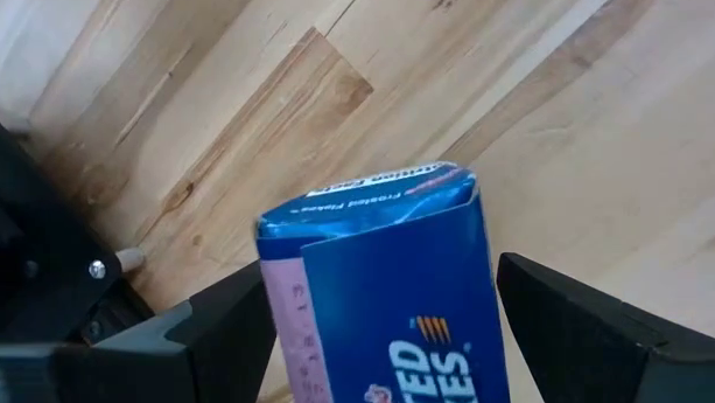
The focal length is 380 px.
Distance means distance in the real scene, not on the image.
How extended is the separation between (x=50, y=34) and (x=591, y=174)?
0.293m

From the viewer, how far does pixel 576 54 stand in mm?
162

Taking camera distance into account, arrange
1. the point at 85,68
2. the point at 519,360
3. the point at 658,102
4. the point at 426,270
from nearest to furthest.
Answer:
1. the point at 426,270
2. the point at 658,102
3. the point at 519,360
4. the point at 85,68

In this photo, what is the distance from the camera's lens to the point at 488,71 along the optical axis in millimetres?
170

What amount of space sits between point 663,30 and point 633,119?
37mm

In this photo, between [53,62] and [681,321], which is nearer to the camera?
[681,321]

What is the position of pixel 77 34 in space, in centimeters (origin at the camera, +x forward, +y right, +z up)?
(21.0, -15.5, 9.2)

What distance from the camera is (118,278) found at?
0.198 metres

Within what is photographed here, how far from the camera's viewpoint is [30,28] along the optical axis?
216 millimetres

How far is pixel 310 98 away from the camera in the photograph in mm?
188

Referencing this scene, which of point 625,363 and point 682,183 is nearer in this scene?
point 625,363

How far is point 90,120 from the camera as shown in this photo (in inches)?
8.49

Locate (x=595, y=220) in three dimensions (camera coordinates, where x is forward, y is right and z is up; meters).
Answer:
(0.169, 0.108, -0.008)

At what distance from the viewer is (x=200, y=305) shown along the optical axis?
7.0 cm

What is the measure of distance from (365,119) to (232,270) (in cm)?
11.0

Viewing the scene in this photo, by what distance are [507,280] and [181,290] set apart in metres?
0.187

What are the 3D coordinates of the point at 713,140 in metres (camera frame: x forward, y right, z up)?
(0.156, 0.150, 0.026)

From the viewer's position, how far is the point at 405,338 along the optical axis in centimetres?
6.0

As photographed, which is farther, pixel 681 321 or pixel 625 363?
pixel 681 321

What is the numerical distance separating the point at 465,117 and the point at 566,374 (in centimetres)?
12.4

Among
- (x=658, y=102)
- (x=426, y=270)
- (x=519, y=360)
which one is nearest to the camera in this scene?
(x=426, y=270)

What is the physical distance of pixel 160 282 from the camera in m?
0.220

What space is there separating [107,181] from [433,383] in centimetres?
22.6
